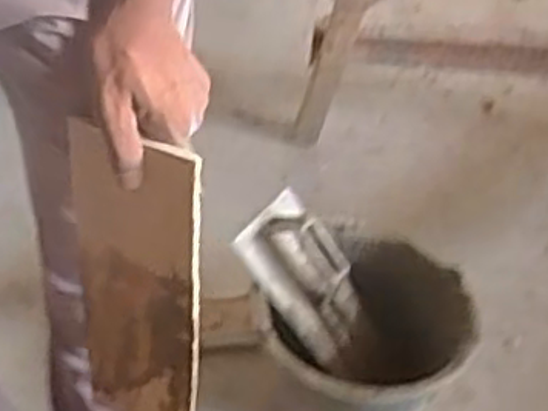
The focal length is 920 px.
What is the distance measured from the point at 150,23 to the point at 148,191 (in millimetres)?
111

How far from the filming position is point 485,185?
1532 mm

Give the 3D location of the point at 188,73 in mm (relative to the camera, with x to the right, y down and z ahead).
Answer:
(-58, -88, 619)

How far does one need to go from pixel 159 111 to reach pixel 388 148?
3.283 ft

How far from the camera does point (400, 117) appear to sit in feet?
5.28

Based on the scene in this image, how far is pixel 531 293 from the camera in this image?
1347 millimetres

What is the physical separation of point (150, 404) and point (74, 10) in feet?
1.14

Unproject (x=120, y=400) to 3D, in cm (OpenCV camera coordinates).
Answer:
(-13.3, 17.0, 78.3)

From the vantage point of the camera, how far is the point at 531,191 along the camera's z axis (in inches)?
59.95

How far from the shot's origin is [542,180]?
5.039ft

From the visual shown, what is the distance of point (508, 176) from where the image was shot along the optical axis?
1546 mm

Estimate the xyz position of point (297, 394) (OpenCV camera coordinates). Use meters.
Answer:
(0.026, 0.229, 1.117)

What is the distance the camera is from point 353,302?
1.12m

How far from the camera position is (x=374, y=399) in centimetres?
96.3

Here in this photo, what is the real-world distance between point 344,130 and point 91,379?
2.661 feet

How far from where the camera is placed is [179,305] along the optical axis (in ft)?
2.21

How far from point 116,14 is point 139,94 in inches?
2.04
